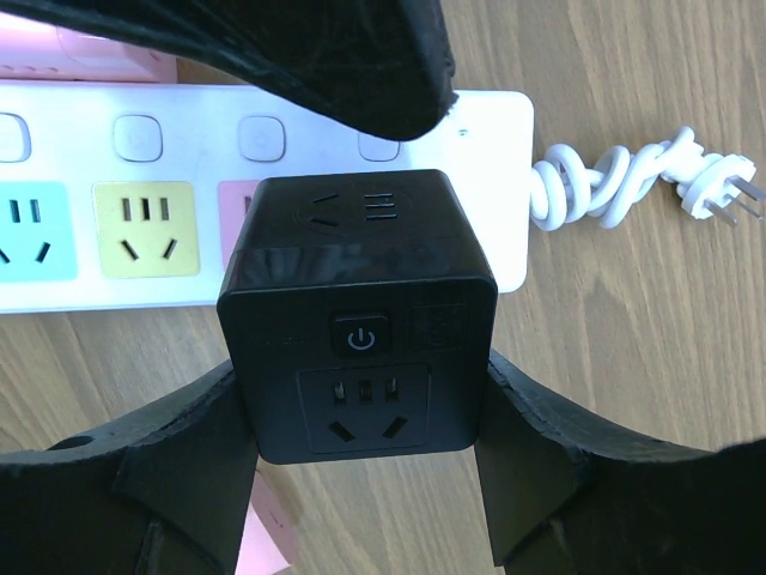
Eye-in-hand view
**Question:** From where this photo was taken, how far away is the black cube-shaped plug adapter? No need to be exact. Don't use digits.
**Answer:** ninety-nine millimetres

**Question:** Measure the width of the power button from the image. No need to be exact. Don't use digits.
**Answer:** thirteen millimetres

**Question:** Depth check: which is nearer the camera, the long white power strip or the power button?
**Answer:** the power button

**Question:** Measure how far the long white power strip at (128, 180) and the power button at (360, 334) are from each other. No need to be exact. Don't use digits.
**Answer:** one hundred fourteen millimetres

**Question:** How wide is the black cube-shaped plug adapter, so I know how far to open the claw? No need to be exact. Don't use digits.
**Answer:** fifty-eight millimetres

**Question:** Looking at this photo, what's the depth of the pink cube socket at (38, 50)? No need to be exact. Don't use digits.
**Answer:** one hundred thirty-two millimetres

